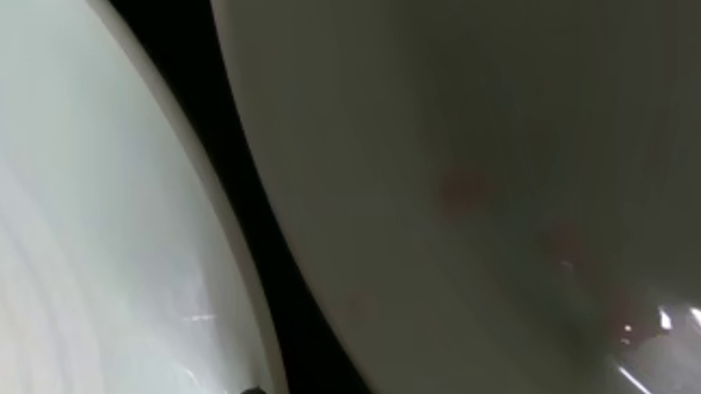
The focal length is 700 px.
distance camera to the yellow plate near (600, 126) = 84 millimeters.
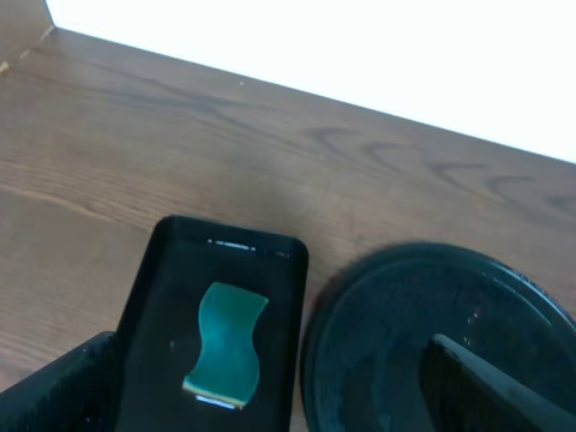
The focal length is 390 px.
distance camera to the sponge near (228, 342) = 412 millimeters.
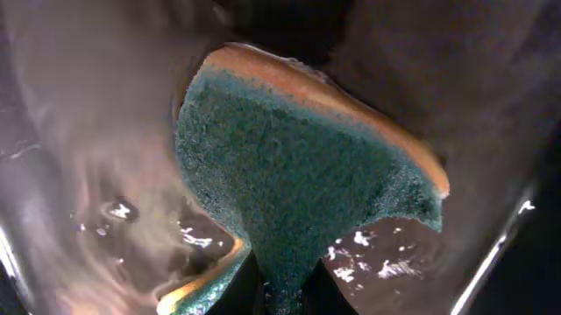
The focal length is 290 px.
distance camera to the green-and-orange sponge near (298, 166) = 71 millimeters.
